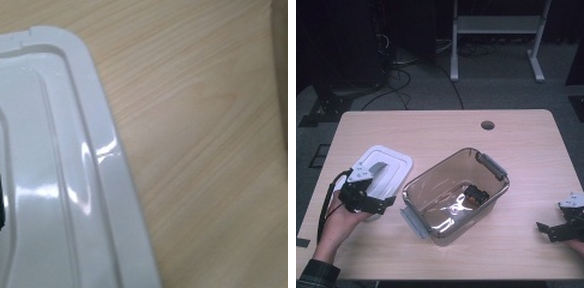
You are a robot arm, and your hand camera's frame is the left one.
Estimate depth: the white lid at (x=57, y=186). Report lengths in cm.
16.7 centimeters.
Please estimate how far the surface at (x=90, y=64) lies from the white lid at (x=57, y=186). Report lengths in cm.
8.9 centimeters.
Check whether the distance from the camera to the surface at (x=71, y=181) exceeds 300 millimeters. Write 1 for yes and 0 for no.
0
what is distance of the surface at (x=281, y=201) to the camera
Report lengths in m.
0.178 meters.
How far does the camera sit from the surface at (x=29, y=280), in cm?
14.2 centimeters.
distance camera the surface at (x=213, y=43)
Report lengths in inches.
9.6 inches.
